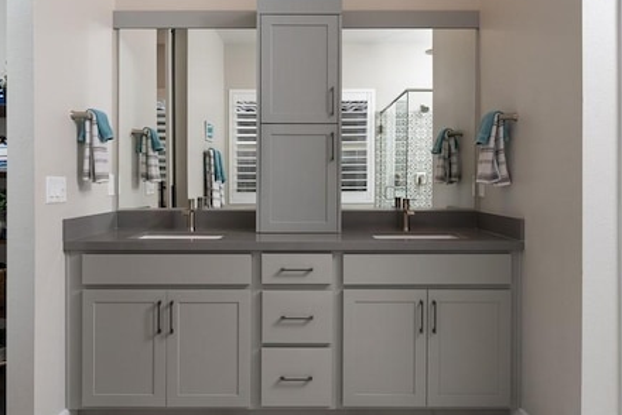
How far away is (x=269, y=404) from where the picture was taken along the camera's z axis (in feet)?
8.91

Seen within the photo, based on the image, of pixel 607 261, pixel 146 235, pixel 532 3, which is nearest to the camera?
pixel 607 261

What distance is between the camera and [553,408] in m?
2.36

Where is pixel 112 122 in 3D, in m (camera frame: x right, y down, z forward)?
(-1.08, -0.47, 3.30)

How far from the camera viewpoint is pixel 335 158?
10.5 ft

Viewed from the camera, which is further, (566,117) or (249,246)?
(249,246)

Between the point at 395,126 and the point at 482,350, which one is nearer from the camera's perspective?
the point at 482,350

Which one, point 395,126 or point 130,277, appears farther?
point 395,126

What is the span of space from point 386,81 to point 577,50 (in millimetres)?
1279

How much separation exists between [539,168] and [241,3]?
184 centimetres

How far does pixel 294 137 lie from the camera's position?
3180mm

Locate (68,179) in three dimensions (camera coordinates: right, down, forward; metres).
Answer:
(-1.07, -0.12, 2.68)

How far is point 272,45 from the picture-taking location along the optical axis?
3.17 m

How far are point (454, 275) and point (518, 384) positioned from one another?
56 cm

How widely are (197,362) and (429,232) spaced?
138 cm

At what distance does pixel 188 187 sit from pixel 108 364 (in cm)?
107

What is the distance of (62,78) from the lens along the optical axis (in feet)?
8.55

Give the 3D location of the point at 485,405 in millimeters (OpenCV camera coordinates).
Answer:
(783, 892, 2740)

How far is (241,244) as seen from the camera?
270cm

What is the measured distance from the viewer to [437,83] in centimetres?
336

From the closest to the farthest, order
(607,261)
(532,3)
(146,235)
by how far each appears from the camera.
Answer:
(607,261)
(532,3)
(146,235)

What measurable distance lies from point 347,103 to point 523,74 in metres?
0.94

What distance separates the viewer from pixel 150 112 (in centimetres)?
335
